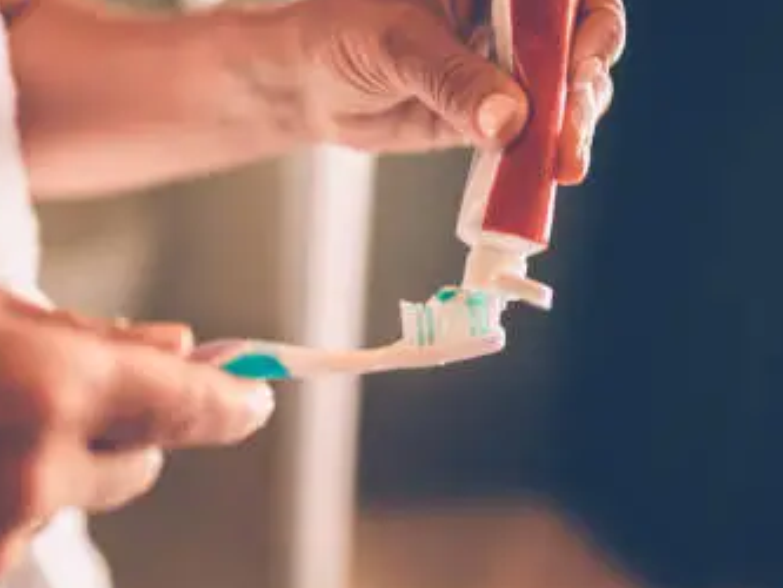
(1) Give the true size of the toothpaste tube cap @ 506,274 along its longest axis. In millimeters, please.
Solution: Around 30 millimeters long.
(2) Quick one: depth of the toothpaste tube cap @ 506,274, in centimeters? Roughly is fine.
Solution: It's about 44 centimeters away.
